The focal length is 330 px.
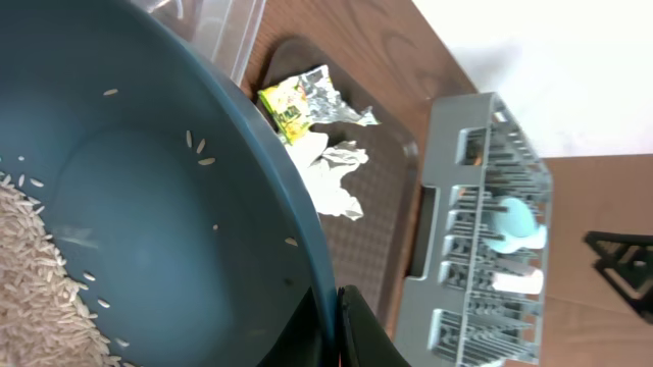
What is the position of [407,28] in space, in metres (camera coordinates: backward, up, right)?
(-0.525, 0.249, 0.126)

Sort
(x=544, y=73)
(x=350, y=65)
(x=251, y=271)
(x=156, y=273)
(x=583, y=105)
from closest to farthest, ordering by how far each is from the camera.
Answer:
(x=251, y=271) → (x=156, y=273) → (x=350, y=65) → (x=544, y=73) → (x=583, y=105)

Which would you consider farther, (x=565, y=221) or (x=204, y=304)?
(x=565, y=221)

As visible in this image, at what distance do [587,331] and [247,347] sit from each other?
1014 mm

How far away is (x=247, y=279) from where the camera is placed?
0.127m

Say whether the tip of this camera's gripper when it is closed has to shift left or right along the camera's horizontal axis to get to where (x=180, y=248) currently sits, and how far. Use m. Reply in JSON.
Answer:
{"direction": "left", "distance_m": 0.062}

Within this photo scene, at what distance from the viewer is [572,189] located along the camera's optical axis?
93.4 centimetres

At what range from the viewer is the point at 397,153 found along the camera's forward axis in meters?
0.505

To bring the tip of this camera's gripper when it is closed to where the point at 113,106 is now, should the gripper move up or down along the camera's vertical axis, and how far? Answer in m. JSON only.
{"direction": "up", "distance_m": 0.064}

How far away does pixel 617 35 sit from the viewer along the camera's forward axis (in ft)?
1.683

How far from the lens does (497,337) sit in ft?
2.296

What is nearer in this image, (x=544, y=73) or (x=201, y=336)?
(x=201, y=336)

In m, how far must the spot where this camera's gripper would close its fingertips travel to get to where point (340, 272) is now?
0.328

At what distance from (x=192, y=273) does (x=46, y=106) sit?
91mm

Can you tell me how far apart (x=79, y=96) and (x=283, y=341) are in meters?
0.128

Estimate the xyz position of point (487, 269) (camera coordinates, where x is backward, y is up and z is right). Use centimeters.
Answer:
(-72.5, -18.8, 34.9)

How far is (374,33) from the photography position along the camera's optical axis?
462 mm

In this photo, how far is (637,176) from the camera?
0.863m

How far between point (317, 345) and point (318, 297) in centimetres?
1.1

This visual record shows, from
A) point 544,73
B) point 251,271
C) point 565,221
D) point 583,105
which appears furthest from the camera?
point 565,221

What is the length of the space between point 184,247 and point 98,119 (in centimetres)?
6.2

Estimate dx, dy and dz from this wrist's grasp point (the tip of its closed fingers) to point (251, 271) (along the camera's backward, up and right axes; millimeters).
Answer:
(-30, 1, -28)

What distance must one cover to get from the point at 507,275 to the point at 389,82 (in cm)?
52.5

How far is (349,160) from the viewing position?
1.180ft

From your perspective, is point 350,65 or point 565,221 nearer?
point 350,65

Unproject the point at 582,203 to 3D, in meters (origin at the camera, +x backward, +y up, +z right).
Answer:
(-0.910, -0.053, 0.704)

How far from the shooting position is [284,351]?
0.201ft
